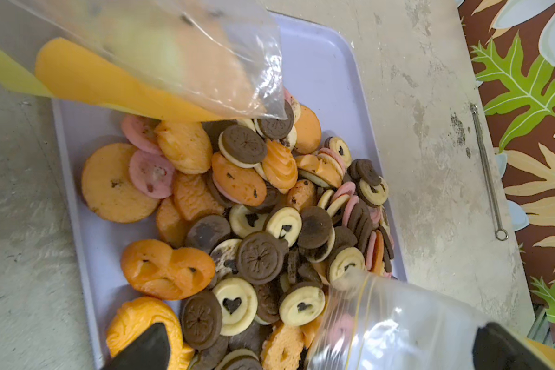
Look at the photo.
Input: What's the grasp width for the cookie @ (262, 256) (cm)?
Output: 2.9
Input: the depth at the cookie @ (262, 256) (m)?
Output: 0.197
